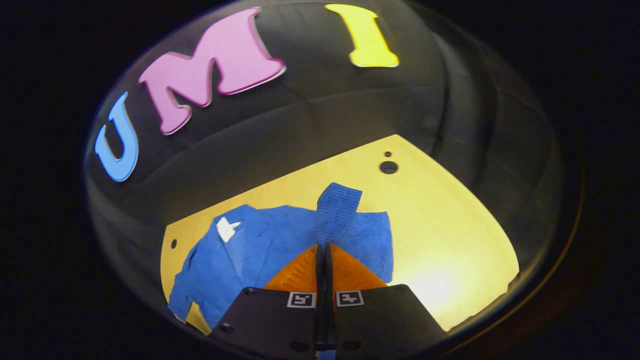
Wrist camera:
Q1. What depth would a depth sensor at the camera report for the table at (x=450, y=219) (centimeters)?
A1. 26.1 centimetres

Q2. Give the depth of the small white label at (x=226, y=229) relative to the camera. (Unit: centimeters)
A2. 39.3 centimetres

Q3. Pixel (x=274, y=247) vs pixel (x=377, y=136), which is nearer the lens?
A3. pixel (x=274, y=247)

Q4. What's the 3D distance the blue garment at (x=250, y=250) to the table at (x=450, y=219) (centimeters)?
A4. 47.3 centimetres

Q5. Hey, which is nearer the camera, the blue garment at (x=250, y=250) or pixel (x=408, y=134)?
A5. the blue garment at (x=250, y=250)

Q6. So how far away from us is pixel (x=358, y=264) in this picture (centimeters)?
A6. 10.3 centimetres

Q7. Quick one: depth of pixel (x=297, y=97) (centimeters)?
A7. 32.9 centimetres

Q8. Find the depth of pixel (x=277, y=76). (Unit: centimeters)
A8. 26.9 centimetres

